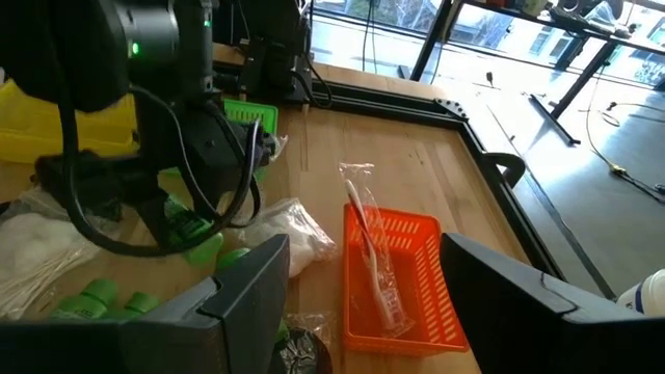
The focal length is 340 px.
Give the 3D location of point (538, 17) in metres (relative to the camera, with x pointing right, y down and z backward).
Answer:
(1.222, -1.036, -2.032)

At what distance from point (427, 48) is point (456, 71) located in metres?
0.868

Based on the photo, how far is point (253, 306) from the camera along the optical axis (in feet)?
0.231

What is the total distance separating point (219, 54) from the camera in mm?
644

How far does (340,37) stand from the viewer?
306.6cm

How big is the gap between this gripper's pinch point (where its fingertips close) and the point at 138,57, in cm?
17.2

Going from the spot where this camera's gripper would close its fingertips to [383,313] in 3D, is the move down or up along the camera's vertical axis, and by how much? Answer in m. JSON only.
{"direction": "down", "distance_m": 0.108}

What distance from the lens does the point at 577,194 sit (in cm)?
218.6

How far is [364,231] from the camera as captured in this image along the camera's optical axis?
0.355 m

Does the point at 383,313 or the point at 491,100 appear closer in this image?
the point at 383,313

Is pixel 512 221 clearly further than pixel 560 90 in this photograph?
No

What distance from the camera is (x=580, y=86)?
109.74 inches

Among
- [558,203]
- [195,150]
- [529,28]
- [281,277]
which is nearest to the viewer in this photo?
[281,277]

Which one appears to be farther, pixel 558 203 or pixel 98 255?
pixel 558 203

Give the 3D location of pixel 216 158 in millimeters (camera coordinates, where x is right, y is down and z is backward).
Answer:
(-90, -21, -247)

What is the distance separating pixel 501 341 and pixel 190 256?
317 mm

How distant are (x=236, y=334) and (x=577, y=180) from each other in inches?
111.25

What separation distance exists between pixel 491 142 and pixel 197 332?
65.7 centimetres

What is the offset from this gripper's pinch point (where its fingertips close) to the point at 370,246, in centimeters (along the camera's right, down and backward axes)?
(2.2, 4.4, -24.2)

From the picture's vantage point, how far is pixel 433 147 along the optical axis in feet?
1.988

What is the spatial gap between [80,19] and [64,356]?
0.175 metres

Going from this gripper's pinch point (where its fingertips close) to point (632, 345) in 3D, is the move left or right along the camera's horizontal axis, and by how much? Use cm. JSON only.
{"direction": "right", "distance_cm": 2.9}

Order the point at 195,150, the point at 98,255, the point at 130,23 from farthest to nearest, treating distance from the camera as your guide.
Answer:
the point at 98,255
the point at 195,150
the point at 130,23

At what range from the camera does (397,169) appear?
531 millimetres

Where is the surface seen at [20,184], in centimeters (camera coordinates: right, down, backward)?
(-33.9, -0.2, -35.3)

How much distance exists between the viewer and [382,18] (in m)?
3.272

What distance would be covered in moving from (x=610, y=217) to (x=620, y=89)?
2.459m
